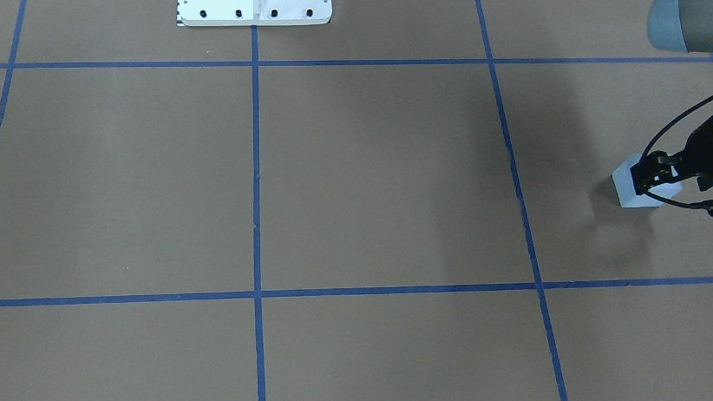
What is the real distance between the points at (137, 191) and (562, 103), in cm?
70.4
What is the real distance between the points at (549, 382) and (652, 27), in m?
0.47
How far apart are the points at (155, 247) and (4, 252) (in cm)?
21.1
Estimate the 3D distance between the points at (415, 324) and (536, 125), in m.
0.40
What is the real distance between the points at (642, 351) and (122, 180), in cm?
77.9
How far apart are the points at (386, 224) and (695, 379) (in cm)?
46.6
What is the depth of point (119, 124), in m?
0.93
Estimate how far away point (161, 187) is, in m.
0.89
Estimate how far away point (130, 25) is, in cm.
101.9
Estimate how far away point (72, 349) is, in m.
0.79
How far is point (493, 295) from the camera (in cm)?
85.0
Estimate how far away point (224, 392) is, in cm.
77.9
